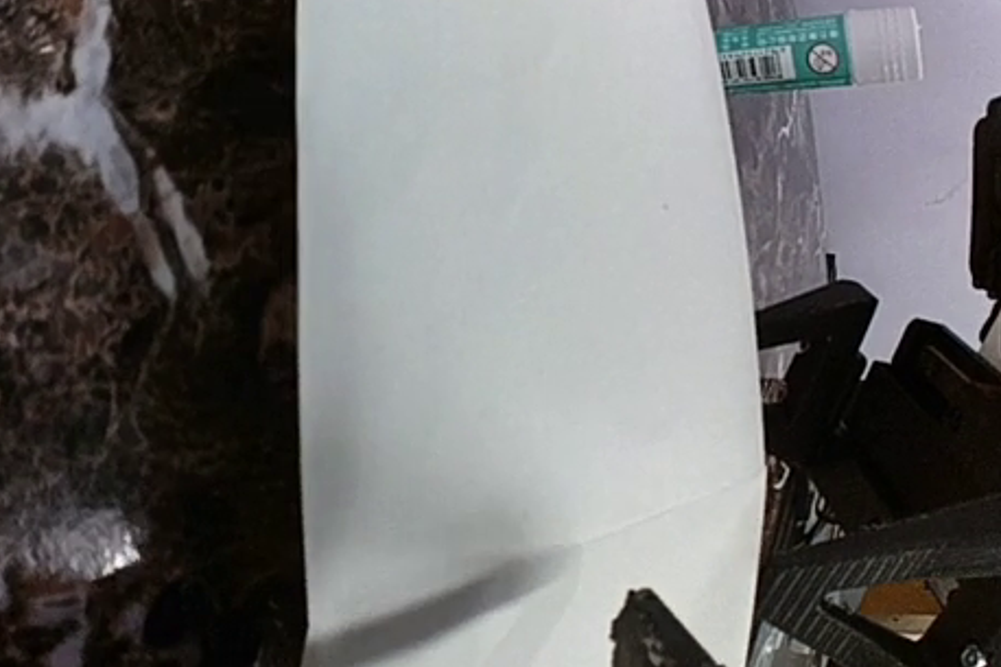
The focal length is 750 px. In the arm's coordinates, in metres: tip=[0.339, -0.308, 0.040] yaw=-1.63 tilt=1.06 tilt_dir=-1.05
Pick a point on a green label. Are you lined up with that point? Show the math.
Green label: at (776, 55)
Going straight down, the gripper lands at: (458, 630)
Offset right in the image ≈ 0.152 m
Offset up in the image ≈ 0.117 m
Image right, in the arm's axes = (cos(yaw), sin(yaw)) = (cos(-1.63), sin(-1.63)) = (-0.059, -0.998)
Image up, in the arm's axes = (-sin(yaw), cos(yaw)) = (0.998, -0.059)
Move = offset right · image right + offset up · image up = 0.152 · (-0.059, -0.998) + 0.117 · (0.998, -0.059) = (0.108, -0.159) m
Goal = tip + move = (0.339, -0.308) + (0.108, -0.159) = (0.447, -0.467) m
Length of the move = √(0.108² + (-0.159)²) = 0.192 m
Lined up (within 0.02 m)? 0.192 ≥ 0.02, so no
